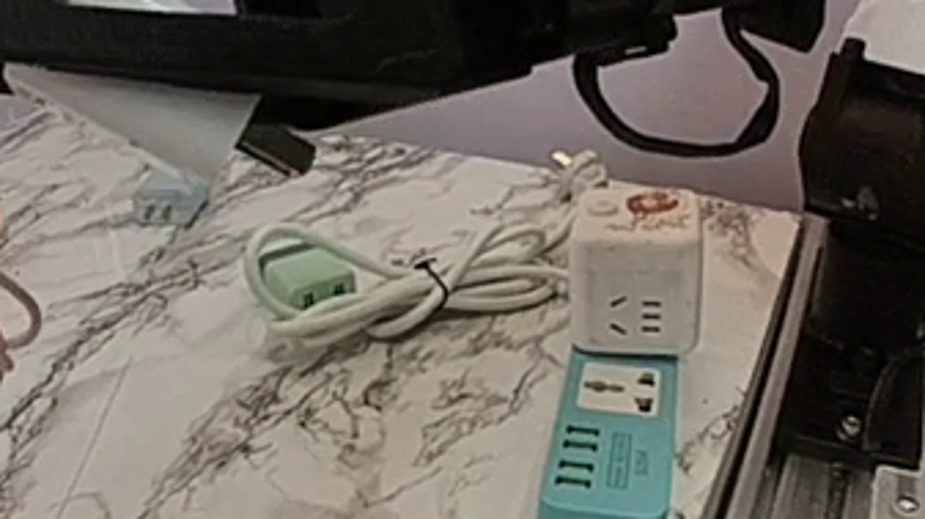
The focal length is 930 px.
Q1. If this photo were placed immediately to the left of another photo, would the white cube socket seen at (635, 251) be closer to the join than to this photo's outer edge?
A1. yes

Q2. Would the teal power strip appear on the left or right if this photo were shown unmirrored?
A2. right

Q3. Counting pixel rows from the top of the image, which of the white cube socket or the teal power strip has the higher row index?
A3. the teal power strip

